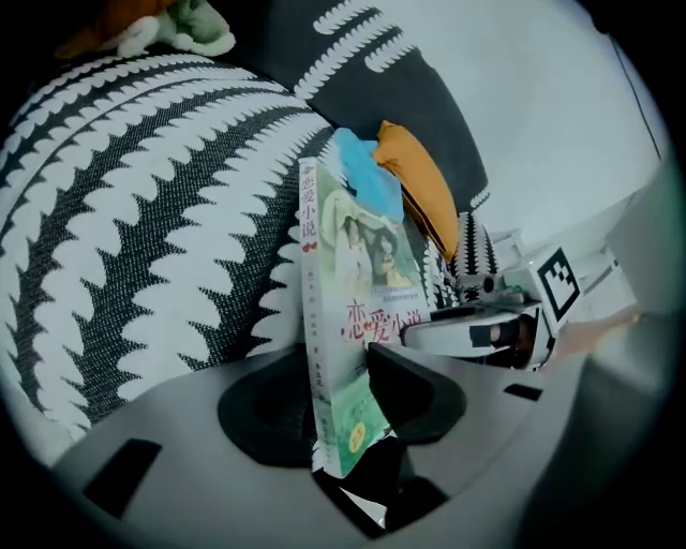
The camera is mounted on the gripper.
Looking through the camera, pixel <282, 243> is about 10.4 cm away.
The distance between the lens and pixel <311, 196> is 10.0 cm.
The straight-line distance between pixel <298, 181> and pixel <206, 264> is 10.3 cm.
The camera is separated from pixel <234, 309> by 7.3 cm.
Of pixel <205, 261> and pixel <298, 181>, the one nearer the lens is pixel <205, 261>.
The z-distance from the camera to pixel <393, 132> is 28.2 cm.
In this image, the depth of pixel <206, 264> is roughly 7.1 cm.
